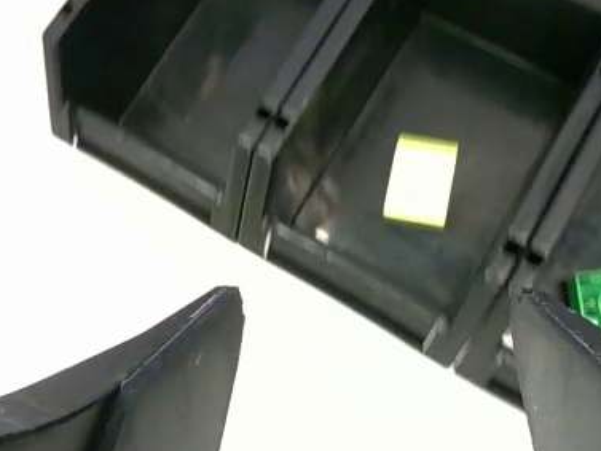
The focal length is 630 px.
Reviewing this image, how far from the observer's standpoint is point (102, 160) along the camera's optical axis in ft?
1.107

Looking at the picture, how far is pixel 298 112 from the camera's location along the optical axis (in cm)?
27.3

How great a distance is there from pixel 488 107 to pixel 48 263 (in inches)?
10.15

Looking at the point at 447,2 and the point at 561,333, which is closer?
the point at 561,333

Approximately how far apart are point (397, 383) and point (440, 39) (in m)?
0.190

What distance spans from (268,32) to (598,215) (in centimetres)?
21.1

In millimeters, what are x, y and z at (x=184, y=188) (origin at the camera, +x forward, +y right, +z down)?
(318, -56, -18)

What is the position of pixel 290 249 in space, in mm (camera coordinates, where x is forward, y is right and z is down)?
(302, -4, 11)

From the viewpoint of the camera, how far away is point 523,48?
0.323m

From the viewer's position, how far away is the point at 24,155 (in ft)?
1.253

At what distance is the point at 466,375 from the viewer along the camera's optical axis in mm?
275

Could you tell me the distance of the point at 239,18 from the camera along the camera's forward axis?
373mm

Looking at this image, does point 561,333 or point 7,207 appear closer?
point 561,333

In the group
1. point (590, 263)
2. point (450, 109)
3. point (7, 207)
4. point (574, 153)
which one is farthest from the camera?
point (7, 207)

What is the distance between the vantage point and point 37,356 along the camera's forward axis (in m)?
0.354

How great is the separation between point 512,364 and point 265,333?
130 mm

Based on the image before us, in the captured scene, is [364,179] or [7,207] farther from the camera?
[7,207]

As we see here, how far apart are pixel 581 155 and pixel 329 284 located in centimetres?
12.8

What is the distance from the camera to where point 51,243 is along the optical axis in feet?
1.204

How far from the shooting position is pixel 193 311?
0.129 metres

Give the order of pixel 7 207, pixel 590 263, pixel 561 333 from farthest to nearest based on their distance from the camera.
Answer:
1. pixel 7 207
2. pixel 590 263
3. pixel 561 333

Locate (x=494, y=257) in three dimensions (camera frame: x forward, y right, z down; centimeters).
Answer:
(24.9, 7.9, 1.3)

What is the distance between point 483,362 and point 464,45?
0.587ft
